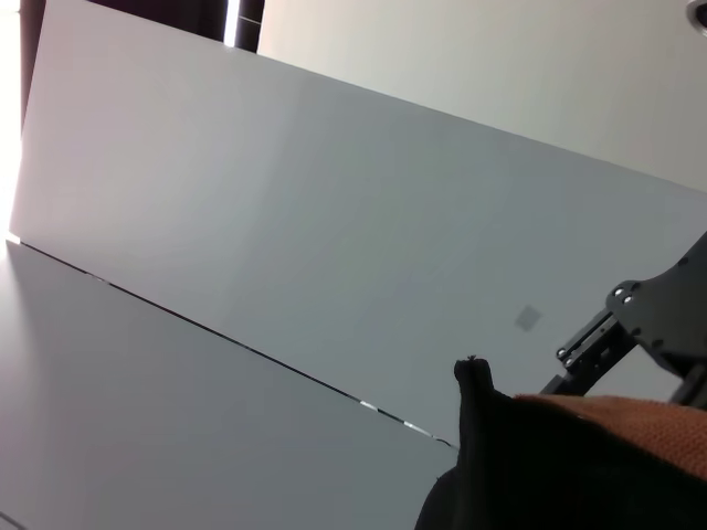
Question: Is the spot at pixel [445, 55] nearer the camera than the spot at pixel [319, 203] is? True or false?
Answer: False.

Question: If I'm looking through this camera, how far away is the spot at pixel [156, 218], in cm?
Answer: 99.0 centimeters.

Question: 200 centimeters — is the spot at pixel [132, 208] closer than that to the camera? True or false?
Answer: True.

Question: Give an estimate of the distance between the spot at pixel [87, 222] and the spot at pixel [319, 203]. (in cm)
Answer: 38.8 centimeters.

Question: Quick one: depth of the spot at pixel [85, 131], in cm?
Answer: 101.1 centimeters.

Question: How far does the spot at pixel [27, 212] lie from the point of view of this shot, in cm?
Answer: 107.6 centimeters.

